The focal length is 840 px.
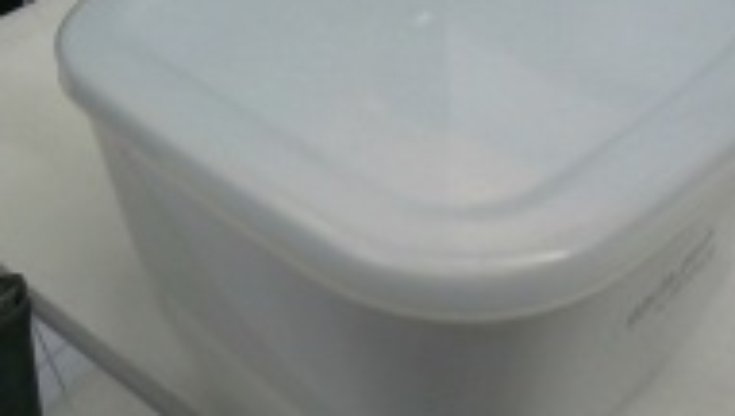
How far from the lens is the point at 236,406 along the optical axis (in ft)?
0.567

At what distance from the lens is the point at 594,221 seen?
0.389 feet

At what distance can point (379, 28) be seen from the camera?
16.6 cm

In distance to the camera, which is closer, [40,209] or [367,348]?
[367,348]

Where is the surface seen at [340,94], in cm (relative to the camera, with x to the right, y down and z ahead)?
(-0.5, -2.0, 14.8)

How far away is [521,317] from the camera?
0.120 meters

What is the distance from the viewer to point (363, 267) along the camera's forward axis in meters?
0.117

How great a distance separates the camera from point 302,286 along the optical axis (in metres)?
0.140

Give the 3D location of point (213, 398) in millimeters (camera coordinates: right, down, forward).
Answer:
(-33, 41, 175)

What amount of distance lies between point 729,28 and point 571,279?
0.071 meters

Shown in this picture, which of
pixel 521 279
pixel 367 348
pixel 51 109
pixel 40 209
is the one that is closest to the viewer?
pixel 521 279

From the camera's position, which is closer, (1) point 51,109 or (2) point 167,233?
(2) point 167,233

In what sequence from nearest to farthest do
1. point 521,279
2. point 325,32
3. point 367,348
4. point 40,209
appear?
point 521,279 → point 367,348 → point 325,32 → point 40,209

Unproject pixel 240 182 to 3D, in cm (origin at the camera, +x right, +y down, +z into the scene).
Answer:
(-2.0, -0.4, 13.1)

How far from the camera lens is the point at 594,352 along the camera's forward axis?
5.57 inches

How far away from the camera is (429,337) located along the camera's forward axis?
0.125m

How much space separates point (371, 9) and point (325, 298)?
66 millimetres

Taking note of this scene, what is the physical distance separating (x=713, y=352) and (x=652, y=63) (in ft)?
0.220

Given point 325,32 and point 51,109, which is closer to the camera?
point 325,32

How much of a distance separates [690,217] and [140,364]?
11.8 cm

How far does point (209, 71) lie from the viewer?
0.514 ft

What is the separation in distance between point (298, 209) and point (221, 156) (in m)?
0.020

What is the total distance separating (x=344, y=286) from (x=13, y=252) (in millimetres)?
130
